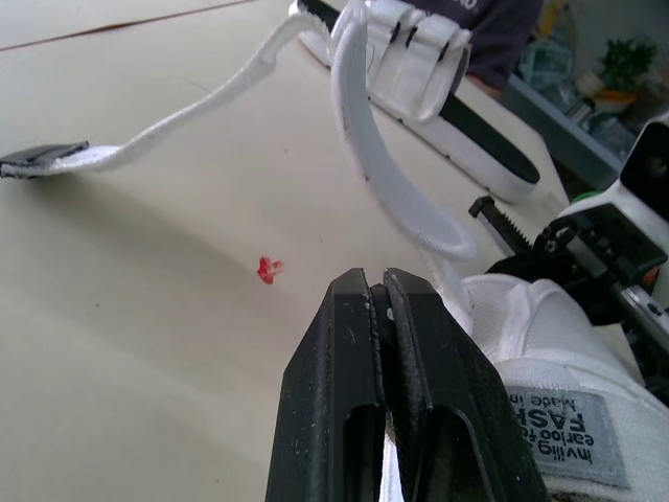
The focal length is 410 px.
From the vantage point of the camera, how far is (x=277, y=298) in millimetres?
167

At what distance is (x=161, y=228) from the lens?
0.516 feet

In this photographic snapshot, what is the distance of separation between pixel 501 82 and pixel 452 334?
0.94 metres

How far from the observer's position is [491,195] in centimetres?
36.0

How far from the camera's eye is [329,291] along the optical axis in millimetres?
81

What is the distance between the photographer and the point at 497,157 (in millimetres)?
347

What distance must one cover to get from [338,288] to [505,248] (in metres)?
0.17

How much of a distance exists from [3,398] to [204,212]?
0.313 ft

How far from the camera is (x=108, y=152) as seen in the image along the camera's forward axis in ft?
0.47

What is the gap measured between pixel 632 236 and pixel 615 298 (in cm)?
2.8

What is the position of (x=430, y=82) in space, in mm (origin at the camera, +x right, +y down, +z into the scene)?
(76, -136, 326)

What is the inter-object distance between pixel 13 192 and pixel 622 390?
187 mm

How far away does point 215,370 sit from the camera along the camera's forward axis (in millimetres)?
132

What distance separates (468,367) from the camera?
65mm

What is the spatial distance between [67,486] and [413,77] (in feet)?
1.07

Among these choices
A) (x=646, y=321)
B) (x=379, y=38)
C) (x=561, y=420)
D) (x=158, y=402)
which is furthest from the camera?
(x=379, y=38)

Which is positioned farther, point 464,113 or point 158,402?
point 464,113

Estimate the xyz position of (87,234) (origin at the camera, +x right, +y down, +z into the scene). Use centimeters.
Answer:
(-8.5, -0.6, 13.9)

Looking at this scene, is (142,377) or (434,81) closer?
(142,377)

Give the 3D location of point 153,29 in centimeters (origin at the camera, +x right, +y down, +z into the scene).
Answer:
(-11.1, -13.6, 24.8)

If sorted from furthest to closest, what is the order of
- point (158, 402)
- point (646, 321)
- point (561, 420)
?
point (646, 321)
point (158, 402)
point (561, 420)

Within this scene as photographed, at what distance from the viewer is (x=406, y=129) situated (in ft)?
1.14

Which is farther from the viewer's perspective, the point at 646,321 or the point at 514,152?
the point at 514,152
